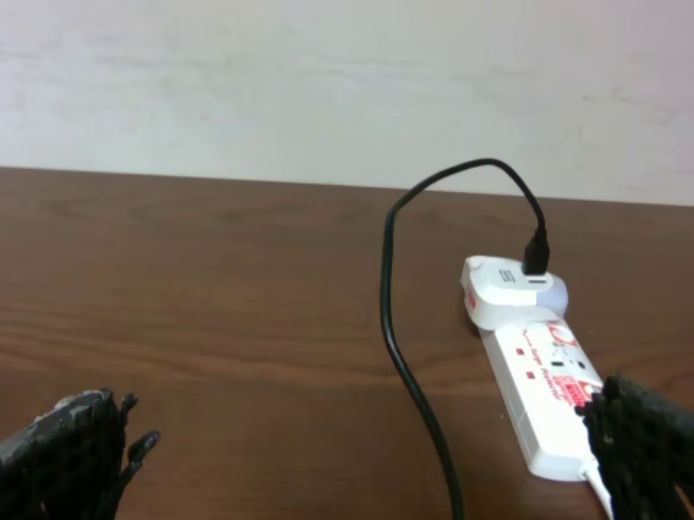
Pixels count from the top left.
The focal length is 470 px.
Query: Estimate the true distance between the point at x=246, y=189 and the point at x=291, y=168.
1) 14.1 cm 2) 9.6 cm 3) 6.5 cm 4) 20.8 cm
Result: 3
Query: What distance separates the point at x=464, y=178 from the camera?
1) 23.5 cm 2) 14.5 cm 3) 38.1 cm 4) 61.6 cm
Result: 4
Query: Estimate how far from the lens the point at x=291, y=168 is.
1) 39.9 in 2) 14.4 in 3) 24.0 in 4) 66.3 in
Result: 3
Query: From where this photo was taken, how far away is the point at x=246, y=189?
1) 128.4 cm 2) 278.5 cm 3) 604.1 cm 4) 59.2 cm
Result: 4
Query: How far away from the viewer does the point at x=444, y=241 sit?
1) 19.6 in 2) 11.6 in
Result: 1
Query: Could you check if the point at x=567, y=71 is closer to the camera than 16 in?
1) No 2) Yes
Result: 1
